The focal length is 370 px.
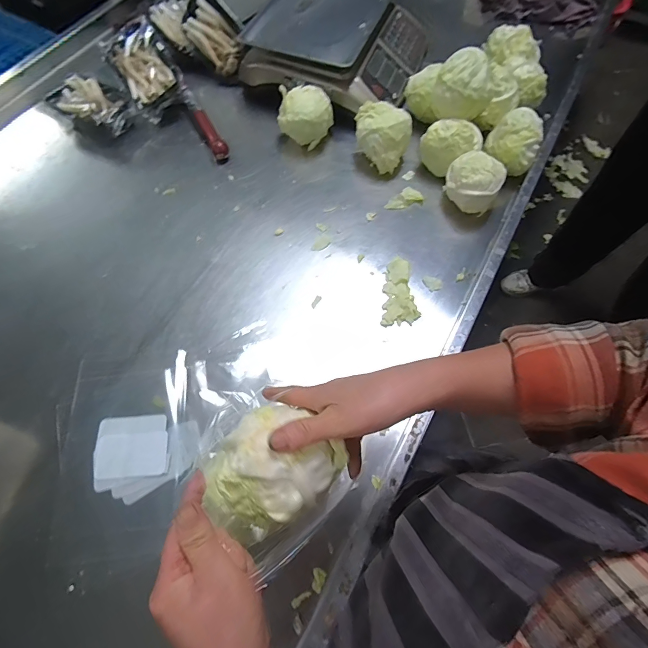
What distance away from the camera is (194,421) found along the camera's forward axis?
54.1 centimetres

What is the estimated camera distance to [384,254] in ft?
2.21

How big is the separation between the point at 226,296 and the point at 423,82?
0.56 m

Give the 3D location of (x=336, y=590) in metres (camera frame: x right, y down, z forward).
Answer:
(0.015, 0.312, 0.421)

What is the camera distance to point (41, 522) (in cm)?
48.6

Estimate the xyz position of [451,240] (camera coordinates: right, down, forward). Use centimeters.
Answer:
(23.3, -15.0, 68.6)

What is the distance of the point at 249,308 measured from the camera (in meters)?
0.63

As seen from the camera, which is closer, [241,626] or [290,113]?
[241,626]

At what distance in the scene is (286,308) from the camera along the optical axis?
0.63m

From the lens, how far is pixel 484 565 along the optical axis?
0.686 feet

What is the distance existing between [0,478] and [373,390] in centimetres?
62.5

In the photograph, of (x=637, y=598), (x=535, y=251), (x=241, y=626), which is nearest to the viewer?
(x=637, y=598)

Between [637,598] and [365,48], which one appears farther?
[365,48]

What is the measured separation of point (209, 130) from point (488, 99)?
21.06 inches

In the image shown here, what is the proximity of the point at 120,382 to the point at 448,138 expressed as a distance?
0.69m

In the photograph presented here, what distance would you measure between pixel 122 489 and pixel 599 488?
1.771 ft

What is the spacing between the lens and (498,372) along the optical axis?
0.29 metres

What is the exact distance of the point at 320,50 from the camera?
75.0cm

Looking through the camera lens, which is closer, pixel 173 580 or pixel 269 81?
pixel 173 580

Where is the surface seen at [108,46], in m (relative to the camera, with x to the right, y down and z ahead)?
(-0.446, -0.572, 0.792)

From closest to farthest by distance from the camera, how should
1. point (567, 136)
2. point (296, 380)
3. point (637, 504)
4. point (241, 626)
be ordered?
point (637, 504), point (241, 626), point (296, 380), point (567, 136)

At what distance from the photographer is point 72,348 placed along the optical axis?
603mm

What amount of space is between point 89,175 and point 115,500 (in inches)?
24.75
